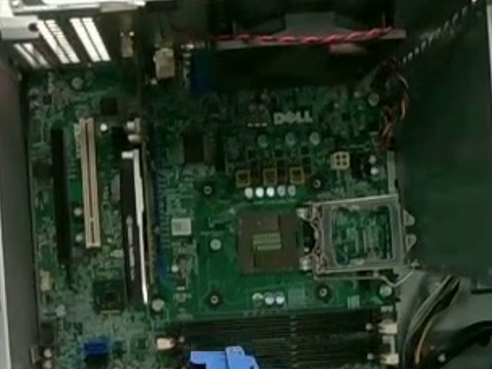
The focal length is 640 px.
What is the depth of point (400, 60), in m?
0.421
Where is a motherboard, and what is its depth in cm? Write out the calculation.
Position in the image: (207, 219)
Opposite edges: (35, 246), (402, 225)
Size in the image = √((402 − 35)² + (246 − 225)²) = 368 px
Real size ≈ 24.5 cm
Depth = focal length × real size ÷ size in the image = 640 × 24.5 ÷ 368 = 42.6 cm
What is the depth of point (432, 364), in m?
0.435
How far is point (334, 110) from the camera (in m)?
0.438
